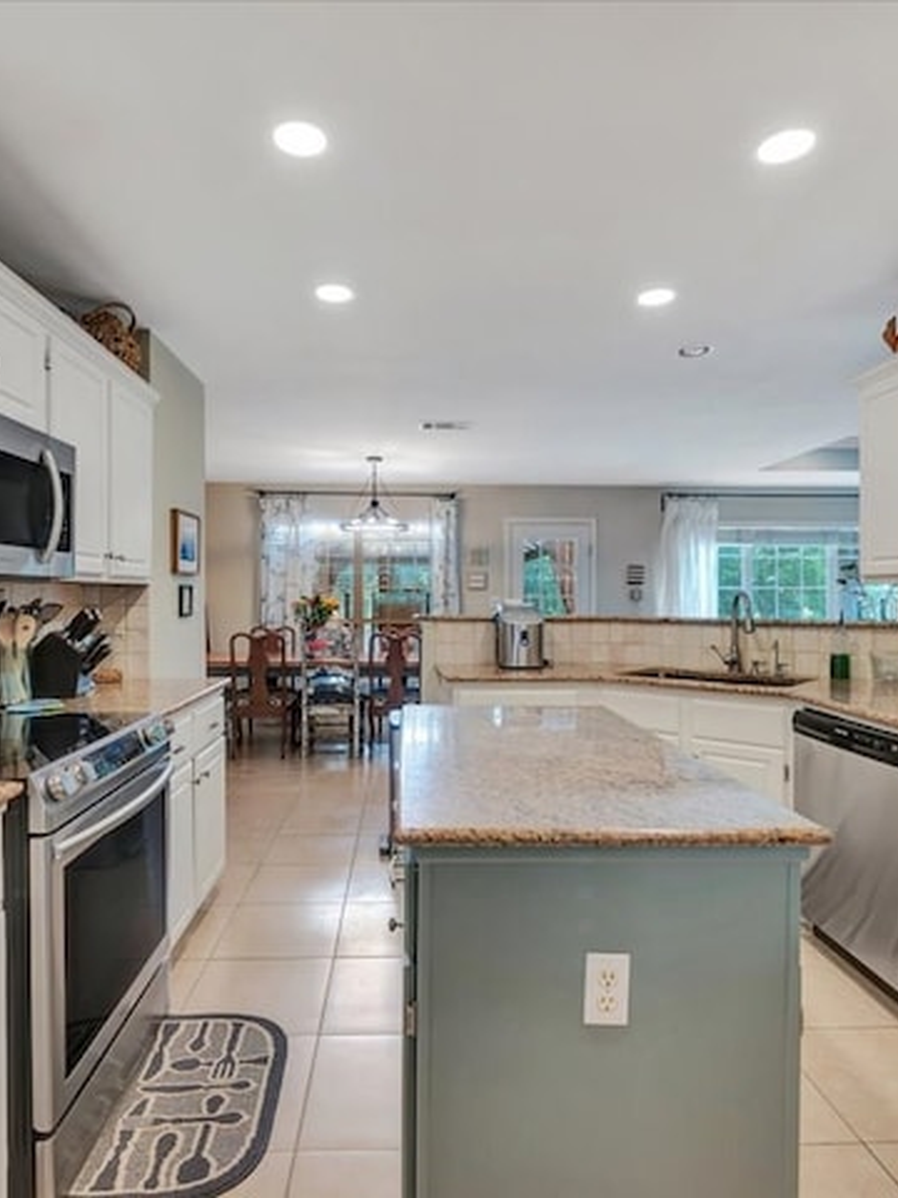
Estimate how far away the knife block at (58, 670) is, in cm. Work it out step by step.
Opposite edges: (54, 631), (54, 700)
Real span ≈ 23.4 cm
Span in the image = 700 - 631 = 69 px
Focal length ≈ 780 px
Depth = focal length × real span / span in the image = 780 × 23.4 / 69 = 264.5 cm
